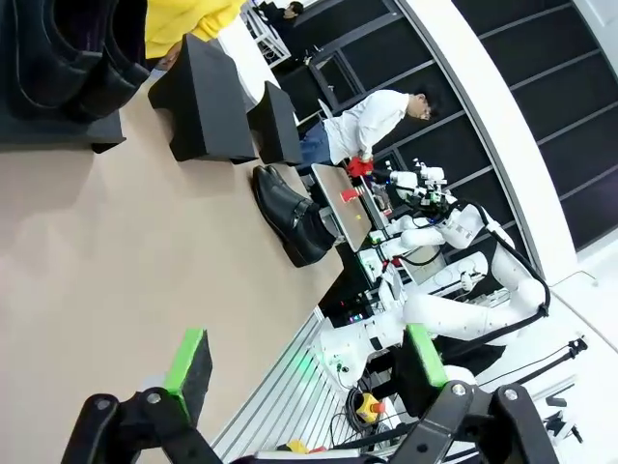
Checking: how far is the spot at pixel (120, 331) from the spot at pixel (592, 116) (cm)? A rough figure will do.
502 centimetres
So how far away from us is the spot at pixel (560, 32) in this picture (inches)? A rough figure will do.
121 inches
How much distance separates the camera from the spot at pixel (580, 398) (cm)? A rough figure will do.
202 centimetres
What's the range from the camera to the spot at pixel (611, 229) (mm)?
3375 millimetres
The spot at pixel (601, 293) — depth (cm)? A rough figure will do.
295 centimetres
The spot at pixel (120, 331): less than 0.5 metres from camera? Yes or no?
Yes
